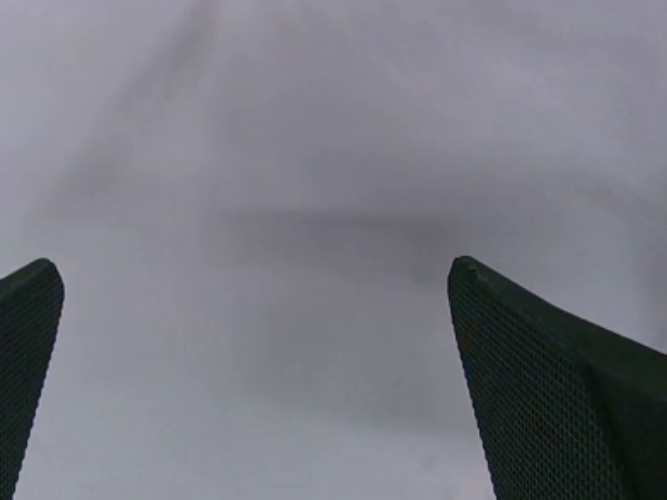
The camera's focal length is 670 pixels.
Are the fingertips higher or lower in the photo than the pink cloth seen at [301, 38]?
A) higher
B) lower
B
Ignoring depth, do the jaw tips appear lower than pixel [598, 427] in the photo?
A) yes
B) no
B
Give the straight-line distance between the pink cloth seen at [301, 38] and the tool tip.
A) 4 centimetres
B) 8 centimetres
B
